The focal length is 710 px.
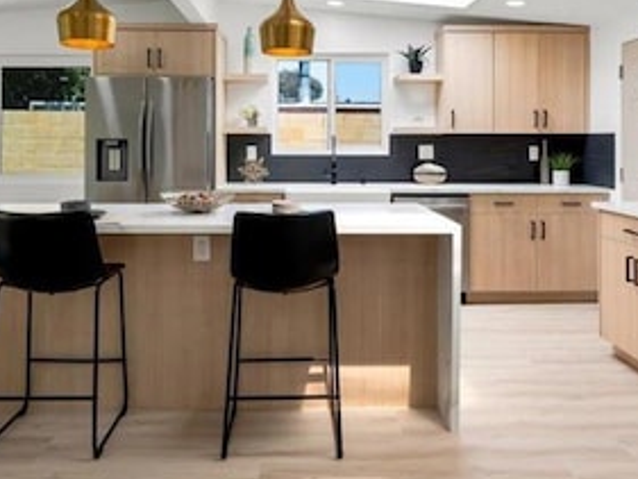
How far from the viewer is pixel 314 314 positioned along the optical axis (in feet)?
11.0

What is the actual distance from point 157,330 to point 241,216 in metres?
0.89

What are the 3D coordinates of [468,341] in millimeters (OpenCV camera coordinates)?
(921, 607, 4502)

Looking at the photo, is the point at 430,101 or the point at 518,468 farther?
the point at 430,101

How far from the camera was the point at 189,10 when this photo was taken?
4.72 m

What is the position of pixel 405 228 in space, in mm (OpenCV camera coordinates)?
(368, -58, 3052)

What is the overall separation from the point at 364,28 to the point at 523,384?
343 cm

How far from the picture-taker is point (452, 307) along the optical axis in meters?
3.12

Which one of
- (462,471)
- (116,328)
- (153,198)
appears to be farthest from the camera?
(153,198)

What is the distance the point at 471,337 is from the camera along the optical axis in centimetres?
460

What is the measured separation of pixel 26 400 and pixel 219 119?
2.83 metres

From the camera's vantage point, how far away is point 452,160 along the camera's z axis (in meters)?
6.10

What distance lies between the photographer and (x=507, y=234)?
5467 millimetres

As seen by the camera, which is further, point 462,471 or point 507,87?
point 507,87

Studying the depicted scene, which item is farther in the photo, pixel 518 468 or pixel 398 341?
pixel 398 341

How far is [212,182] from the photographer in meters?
5.31

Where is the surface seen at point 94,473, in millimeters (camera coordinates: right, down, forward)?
(-839, 855, 2774)

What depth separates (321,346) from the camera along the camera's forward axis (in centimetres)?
339

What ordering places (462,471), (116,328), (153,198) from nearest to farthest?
1. (462,471)
2. (116,328)
3. (153,198)

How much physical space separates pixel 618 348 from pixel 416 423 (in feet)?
5.01

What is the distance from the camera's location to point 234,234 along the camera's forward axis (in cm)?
280

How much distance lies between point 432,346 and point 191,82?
9.28ft

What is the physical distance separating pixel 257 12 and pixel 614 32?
114 inches
